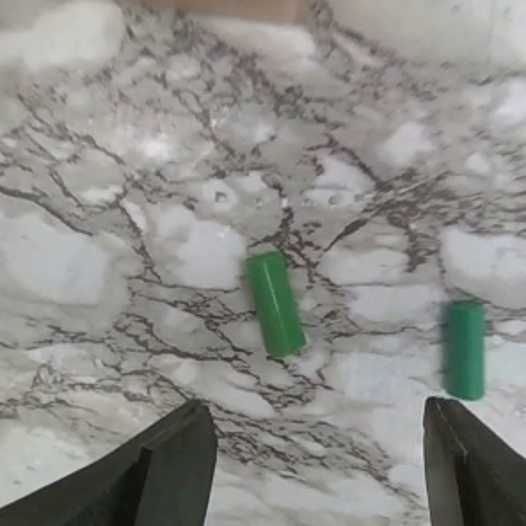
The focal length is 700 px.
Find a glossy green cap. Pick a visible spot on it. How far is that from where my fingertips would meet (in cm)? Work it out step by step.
Where the fingertips would meet: pixel (317, 414), depth ≈ 14.9 cm
Glossy green cap: pixel (267, 272), depth ≈ 20.6 cm
Forward = object depth - fingertip depth = 20.6 - 14.9 = 5.7 cm
Right of the fingertips ≈ -1.8 cm
Down from the fingertips ≈ -3.5 cm
Straight-line distance = √(forward² + right² + down²) = √(5.7² + (-1.8)² + (-3.5)²) = 6.9 cm
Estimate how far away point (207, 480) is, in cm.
14.1
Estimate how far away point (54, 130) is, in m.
0.199
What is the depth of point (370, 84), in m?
0.206
